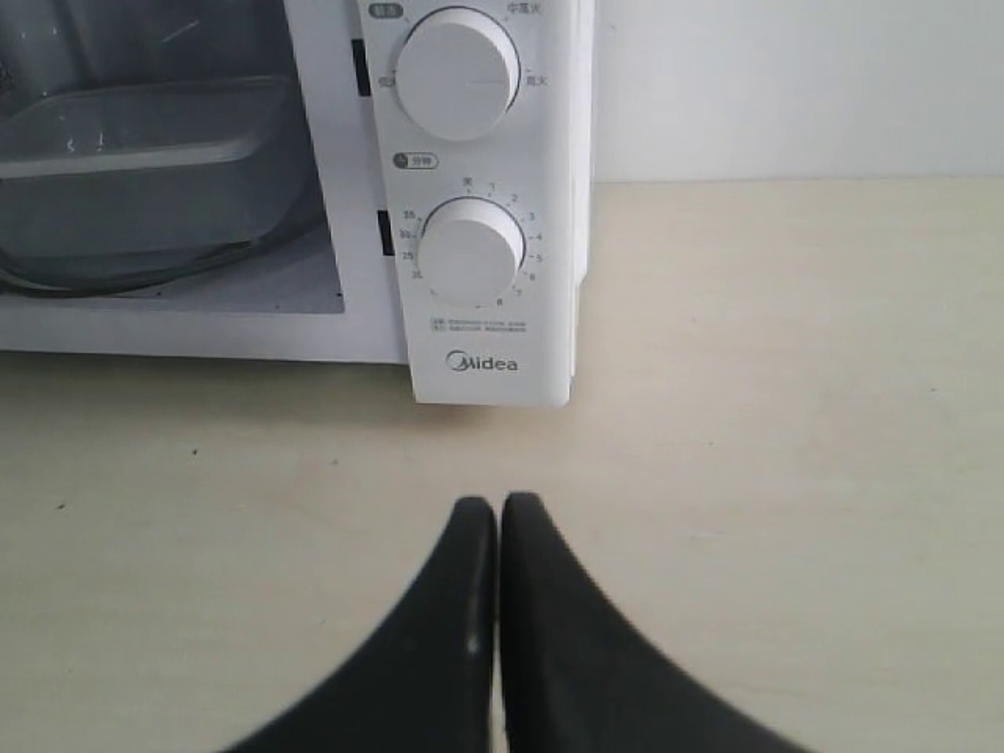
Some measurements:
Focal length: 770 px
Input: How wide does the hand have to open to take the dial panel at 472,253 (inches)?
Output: Somewhere near 1.8 inches.
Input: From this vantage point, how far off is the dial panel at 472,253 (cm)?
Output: Roughly 32.2 centimeters.
